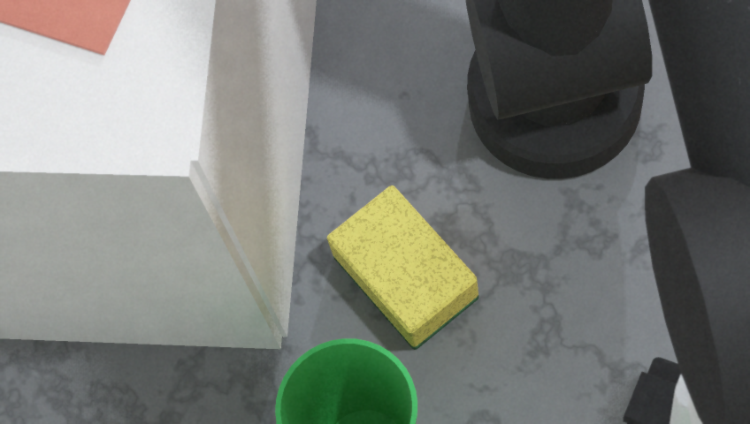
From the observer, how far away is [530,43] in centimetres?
97.3

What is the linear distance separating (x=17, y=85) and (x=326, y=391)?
0.959 ft

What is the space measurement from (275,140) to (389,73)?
15.3 cm

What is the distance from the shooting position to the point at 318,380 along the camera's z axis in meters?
0.982

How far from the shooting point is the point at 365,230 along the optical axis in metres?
1.052

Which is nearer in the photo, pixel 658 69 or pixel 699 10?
pixel 699 10

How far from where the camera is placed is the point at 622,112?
1.070 m

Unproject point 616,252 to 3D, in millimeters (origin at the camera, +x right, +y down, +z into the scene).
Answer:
(156, 26, 1074)

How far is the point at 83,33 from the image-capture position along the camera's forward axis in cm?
82.0

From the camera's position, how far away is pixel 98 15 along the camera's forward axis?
82.3 cm

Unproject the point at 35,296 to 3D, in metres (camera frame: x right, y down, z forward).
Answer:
(-0.204, 0.051, 0.995)

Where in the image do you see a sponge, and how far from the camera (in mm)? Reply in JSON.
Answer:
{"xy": [403, 267], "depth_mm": 1041}

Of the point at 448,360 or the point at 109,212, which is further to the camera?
the point at 448,360

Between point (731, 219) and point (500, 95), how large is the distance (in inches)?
19.41

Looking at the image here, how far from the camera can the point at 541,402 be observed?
1043mm

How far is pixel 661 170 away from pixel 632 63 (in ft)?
0.410

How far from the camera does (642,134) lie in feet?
3.611

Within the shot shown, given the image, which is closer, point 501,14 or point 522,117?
point 501,14
